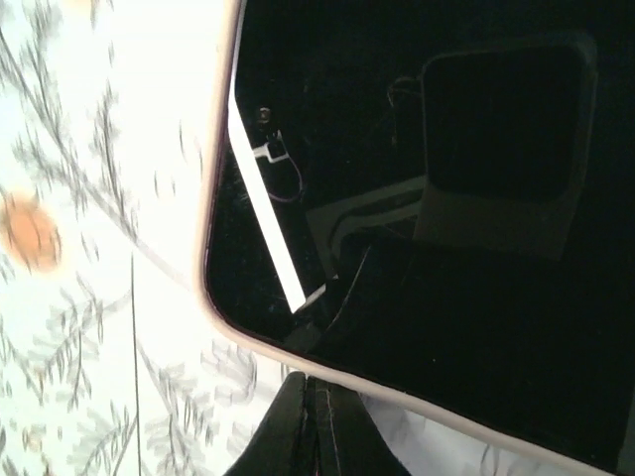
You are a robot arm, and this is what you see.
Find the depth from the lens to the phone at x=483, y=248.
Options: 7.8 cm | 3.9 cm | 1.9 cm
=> 7.8 cm
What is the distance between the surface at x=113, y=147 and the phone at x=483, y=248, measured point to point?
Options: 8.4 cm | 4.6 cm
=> 8.4 cm
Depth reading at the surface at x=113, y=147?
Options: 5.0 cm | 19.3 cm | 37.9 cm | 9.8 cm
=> 9.8 cm
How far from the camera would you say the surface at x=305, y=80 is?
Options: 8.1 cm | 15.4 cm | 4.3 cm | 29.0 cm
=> 8.1 cm
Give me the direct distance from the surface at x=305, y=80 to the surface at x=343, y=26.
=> 1.2 cm
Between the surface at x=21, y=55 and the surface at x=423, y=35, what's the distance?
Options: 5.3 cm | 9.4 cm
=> 9.4 cm
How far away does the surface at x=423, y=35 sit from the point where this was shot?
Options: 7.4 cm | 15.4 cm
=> 7.4 cm
